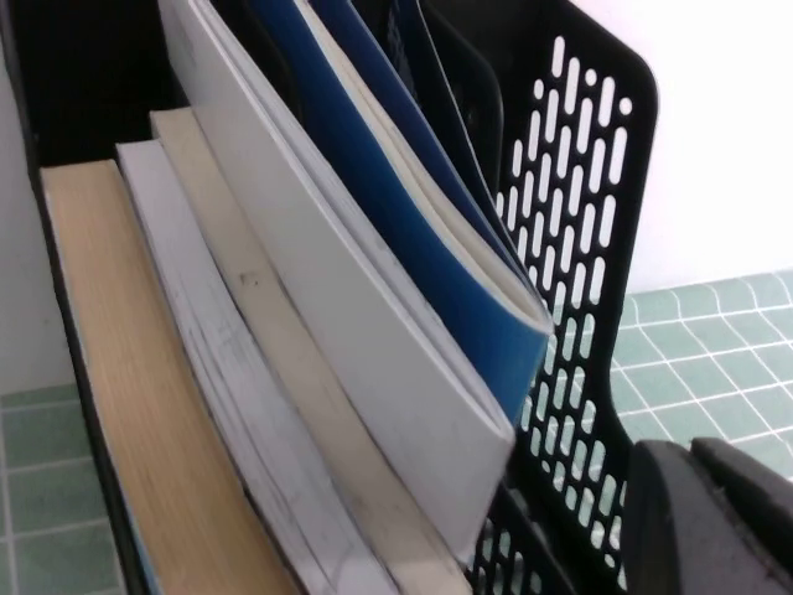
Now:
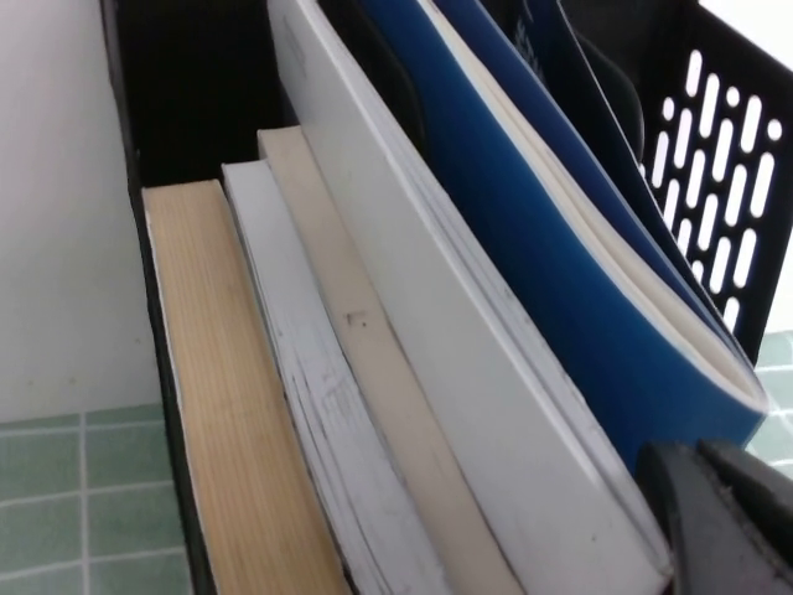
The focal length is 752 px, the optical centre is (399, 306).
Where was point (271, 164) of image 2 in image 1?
[164, 142]
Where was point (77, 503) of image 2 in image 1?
out of view
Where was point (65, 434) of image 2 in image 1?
out of view
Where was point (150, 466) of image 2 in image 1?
[69, 444]
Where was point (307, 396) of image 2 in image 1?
[204, 346]
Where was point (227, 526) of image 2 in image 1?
[136, 459]
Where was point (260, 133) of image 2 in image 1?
[153, 114]
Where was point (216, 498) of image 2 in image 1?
[124, 437]
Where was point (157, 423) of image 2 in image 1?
[73, 402]
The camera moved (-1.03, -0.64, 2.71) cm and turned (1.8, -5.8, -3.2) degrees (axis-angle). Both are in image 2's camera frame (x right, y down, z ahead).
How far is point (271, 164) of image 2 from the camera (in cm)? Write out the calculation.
Same point in image 1: (164, 142)
Lens distortion: small
Without the rotation = (164, 142) rotated by (-1.8, 5.8, 3.2) degrees = (255, 160)
Disparity in x = 255 − 271 = -16 px
Pixels from centre = 255 − 399 = -144 px
Depth = (focal length × move right − pixels from centre × move ahead) ÷ disparity = (752 × (-1.03) − (-144) × 2.71) ÷ (-16) = (-774.56 − (-390.24)) ÷ (-16) = -384.32 ÷ (-16) = 24.0 cm
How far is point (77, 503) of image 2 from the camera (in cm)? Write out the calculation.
Same point in image 1: out of view, so can't triangulate
Estimated depth ≈ 42.1 cm
